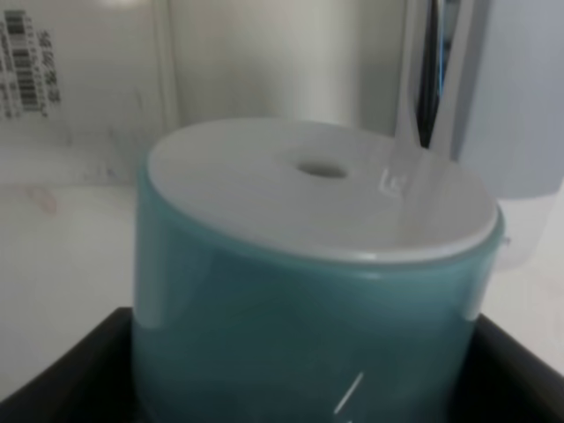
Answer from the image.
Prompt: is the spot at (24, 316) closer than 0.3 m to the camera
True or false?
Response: true

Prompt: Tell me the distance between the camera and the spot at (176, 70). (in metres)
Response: around 0.215 m

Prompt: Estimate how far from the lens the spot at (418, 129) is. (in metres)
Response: around 0.214 m

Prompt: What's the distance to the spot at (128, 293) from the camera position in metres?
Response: around 0.245 m

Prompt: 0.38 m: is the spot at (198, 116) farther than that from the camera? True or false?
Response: false

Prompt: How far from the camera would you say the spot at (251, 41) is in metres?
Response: around 0.212 m

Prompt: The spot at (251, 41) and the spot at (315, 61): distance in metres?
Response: around 0.027 m

